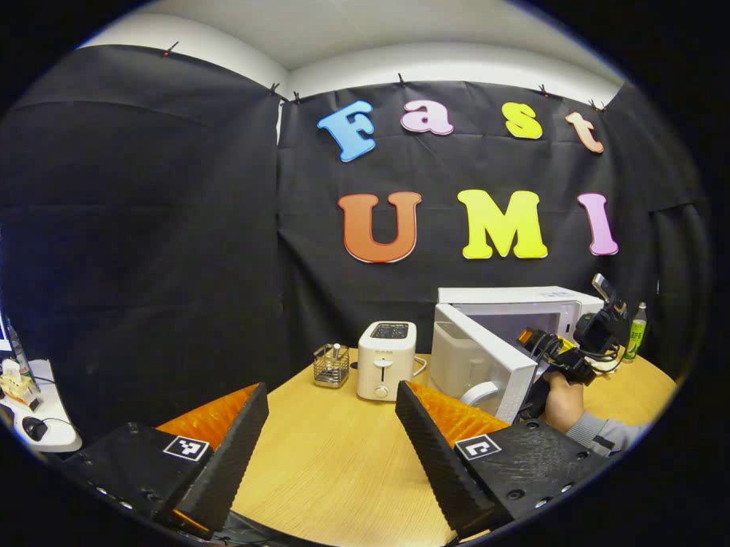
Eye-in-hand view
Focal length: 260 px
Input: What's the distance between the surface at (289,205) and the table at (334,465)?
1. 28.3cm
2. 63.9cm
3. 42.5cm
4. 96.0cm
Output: 4. 96.0cm
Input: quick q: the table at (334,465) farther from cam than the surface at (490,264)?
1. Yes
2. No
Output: 2. No
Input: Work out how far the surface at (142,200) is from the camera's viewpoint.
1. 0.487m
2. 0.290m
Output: 1. 0.487m
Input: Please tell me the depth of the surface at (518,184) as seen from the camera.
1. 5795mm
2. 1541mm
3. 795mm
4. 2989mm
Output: 3. 795mm
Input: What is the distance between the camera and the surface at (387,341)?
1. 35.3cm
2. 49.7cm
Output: 2. 49.7cm
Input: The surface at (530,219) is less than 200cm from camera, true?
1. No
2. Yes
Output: 2. Yes
